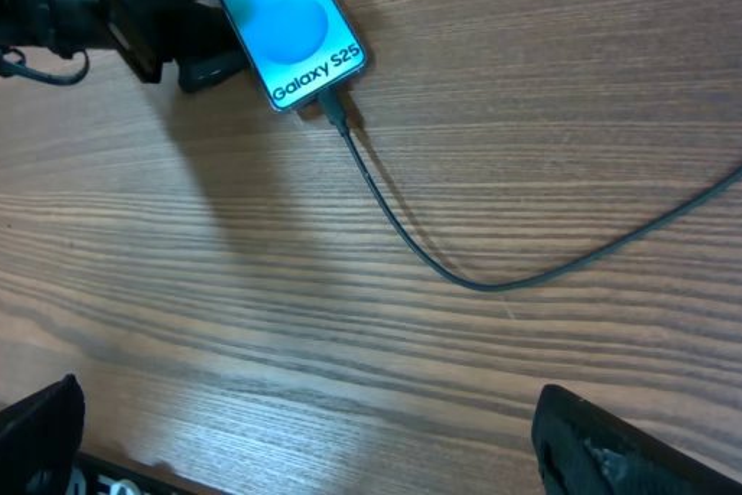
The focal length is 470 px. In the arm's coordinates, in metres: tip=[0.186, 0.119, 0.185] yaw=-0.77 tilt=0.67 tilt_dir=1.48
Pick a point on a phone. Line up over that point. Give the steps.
Phone: at (305, 49)
Going straight down, the gripper lands at: (461, 318)
Error right in the picture ~ -0.094 m
Error up in the picture ~ 0.173 m
Picture right, in the arm's axes = (cos(yaw), sin(yaw)) = (cos(-0.77), sin(-0.77)) = (0.718, -0.696)
Picture up, in the arm's axes = (-sin(yaw), cos(yaw)) = (0.696, 0.718)
Move = error right * picture right + error up * picture up = -0.094 * (0.718, -0.696) + 0.173 * (0.696, 0.718) = (0.053, 0.190) m
New position = tip + move = (0.186, 0.119) + (0.053, 0.190) = (0.239, 0.309) m
Length of the move = sqrt(0.053**2 + 0.190**2) = 0.197 m
Lined up before the move (within 0.02 m)? 0.197 >= 0.02, so no
